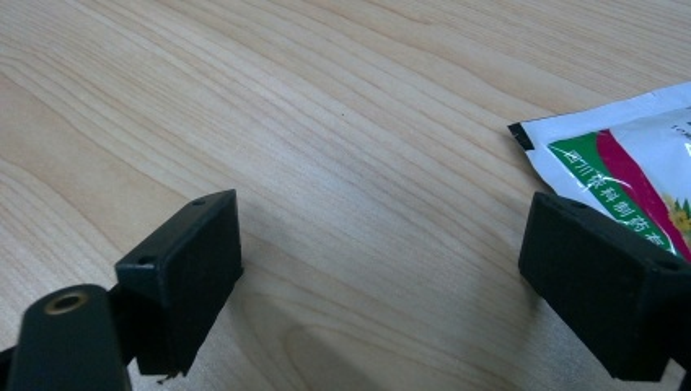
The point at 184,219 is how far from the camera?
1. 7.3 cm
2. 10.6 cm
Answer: 1
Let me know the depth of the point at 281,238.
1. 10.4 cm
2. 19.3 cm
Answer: 1
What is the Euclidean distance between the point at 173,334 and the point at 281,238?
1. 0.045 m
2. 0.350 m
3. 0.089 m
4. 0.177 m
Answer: 1
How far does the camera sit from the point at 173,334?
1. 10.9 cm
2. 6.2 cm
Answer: 2
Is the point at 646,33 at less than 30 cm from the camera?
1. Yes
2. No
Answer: 1
